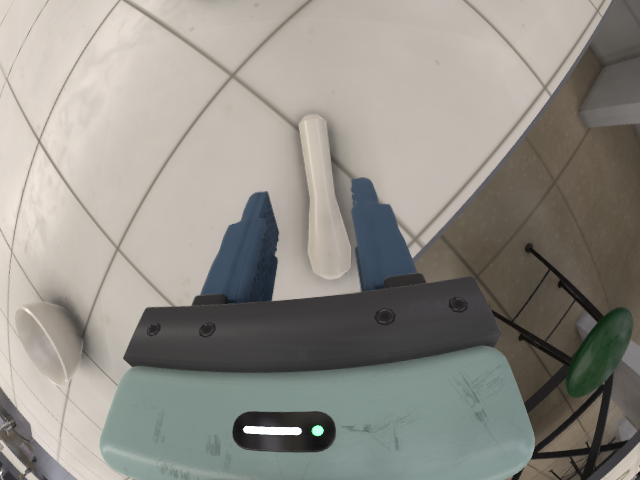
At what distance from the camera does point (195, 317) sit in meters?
0.07

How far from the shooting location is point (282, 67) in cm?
19.2

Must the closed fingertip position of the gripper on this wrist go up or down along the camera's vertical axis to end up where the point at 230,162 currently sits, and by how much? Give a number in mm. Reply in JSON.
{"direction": "up", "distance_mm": 44}

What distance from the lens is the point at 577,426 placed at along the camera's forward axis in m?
1.36

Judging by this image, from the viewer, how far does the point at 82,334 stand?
0.886ft

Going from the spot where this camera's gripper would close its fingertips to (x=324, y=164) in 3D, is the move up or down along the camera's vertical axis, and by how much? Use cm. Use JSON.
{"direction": "up", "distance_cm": 3.4}

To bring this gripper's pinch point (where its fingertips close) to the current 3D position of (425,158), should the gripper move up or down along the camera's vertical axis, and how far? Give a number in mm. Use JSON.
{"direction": "up", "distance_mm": 46}

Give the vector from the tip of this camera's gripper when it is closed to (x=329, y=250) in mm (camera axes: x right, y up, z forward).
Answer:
(10, -25, 40)

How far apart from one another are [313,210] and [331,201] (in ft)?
0.05

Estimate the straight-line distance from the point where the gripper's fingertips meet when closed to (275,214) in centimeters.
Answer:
7.5

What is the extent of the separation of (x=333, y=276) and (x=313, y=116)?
11.4 cm

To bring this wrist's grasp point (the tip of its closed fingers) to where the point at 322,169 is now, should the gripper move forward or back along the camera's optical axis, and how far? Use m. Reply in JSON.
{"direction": "forward", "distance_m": 0.037}

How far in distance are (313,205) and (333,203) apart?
14 millimetres

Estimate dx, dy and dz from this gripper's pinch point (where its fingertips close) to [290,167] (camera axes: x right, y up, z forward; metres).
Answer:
(-0.019, 0.038, 0.059)

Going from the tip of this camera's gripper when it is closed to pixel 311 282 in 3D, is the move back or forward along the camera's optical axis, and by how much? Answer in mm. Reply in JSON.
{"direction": "forward", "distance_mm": 79}

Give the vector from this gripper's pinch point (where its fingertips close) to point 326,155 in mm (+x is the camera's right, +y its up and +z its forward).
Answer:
(8, 41, 38)

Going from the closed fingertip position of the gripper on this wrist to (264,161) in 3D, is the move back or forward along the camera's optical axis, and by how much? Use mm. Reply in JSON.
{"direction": "forward", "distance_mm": 58}

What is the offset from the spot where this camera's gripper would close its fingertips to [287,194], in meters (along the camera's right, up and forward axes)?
(-0.021, 0.017, 0.064)

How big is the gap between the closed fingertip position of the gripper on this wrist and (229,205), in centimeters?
9.8

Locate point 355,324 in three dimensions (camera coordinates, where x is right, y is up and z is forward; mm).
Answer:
(8, -19, 60)
